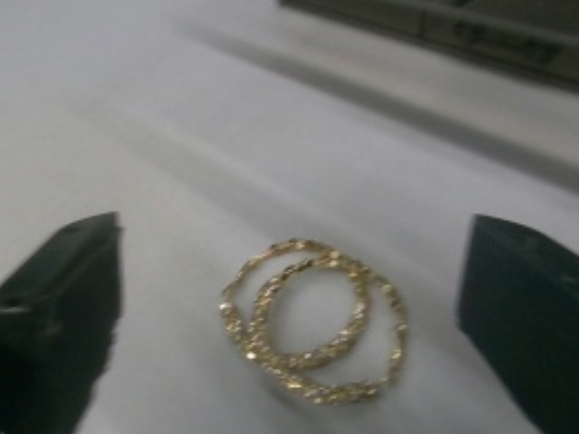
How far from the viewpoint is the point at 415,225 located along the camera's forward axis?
0.527 feet

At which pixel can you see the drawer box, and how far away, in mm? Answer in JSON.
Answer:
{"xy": [495, 7], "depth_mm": 98}

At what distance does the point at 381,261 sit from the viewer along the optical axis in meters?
0.15

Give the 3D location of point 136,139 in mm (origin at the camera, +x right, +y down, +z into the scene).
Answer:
(-66, -34, 205)

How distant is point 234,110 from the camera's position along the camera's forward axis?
207 mm

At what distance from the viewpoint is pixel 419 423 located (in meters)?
0.12

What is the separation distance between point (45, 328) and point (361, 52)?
19.1cm

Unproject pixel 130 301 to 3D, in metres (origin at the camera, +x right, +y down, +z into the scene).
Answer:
(-0.053, 0.028, 0.157)

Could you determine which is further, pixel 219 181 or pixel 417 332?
pixel 219 181

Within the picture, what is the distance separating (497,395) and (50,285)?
0.11 m

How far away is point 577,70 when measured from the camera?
178mm

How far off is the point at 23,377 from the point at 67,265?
0.055 feet

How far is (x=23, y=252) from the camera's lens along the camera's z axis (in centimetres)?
17.6

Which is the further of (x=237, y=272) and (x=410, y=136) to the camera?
(x=410, y=136)

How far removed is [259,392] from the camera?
0.14 metres

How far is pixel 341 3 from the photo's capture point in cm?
22.5

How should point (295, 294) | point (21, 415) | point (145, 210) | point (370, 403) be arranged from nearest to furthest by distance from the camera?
point (21, 415) → point (370, 403) → point (295, 294) → point (145, 210)

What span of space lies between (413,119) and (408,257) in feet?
0.20
